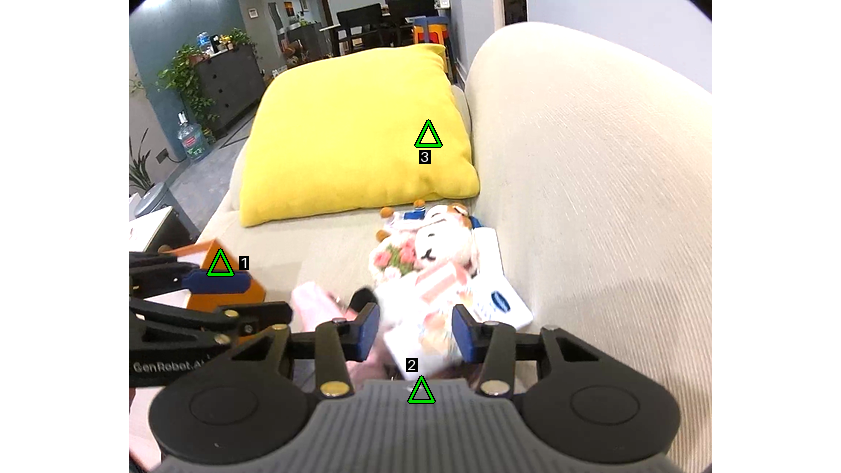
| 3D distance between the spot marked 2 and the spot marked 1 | 12.2 inches. |
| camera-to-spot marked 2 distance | 2.3 inches. |
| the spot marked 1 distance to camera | 10.5 inches. |
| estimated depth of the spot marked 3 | 15.3 inches. |
